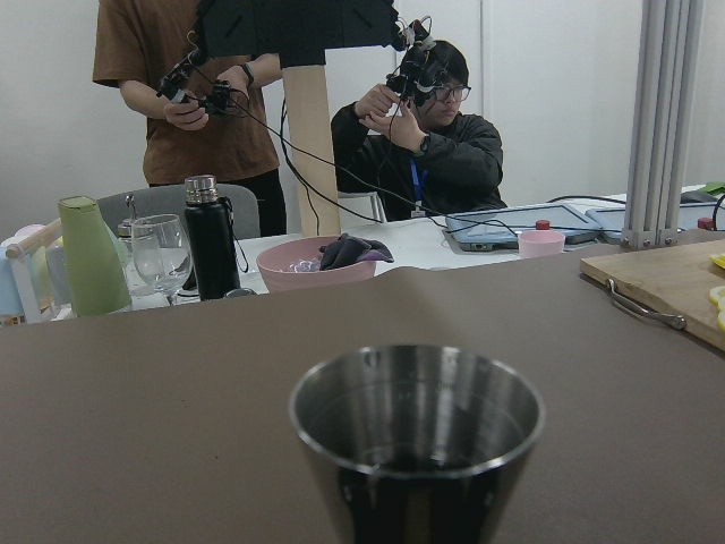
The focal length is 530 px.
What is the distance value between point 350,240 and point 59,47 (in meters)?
2.120

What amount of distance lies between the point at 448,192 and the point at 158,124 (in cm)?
86.3

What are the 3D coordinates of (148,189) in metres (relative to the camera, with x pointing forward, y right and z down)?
(1.367, -0.556, -0.221)

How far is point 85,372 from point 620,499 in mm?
472

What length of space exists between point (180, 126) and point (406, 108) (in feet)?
1.980

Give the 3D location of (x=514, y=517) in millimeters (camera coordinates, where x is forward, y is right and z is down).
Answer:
(306, 88, 141)

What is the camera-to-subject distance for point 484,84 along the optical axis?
262.9 centimetres

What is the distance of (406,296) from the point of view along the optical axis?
0.631m

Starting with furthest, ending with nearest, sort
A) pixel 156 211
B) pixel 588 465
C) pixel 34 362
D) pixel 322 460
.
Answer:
pixel 156 211, pixel 34 362, pixel 588 465, pixel 322 460

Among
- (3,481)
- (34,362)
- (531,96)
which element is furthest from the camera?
(531,96)

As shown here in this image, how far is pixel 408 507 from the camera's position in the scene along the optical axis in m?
0.182

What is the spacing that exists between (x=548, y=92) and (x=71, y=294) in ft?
8.485

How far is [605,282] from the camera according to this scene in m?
0.607

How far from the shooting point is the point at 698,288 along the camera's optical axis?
21.42 inches

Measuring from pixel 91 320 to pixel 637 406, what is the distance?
1.935 ft

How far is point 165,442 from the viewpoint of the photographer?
400 mm

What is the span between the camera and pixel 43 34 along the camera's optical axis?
2201mm

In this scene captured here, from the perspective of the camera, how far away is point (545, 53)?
8.625 ft

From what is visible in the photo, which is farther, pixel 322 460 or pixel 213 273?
pixel 213 273

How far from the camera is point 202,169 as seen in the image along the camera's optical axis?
1556 mm

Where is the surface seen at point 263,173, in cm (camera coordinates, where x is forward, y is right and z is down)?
(161.3, -30.5, -30.9)

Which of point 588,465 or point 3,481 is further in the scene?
point 3,481

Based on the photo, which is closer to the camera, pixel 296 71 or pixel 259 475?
pixel 259 475
